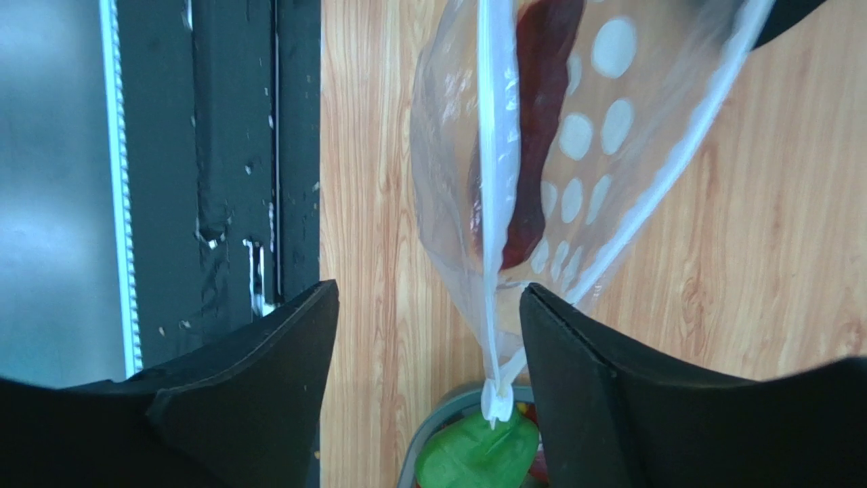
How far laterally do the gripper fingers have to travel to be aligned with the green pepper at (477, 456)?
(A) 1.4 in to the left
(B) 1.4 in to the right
(B)
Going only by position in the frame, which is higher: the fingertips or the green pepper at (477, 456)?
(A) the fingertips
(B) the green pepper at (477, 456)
(A)
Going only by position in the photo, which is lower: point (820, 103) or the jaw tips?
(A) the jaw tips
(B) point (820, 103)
(A)
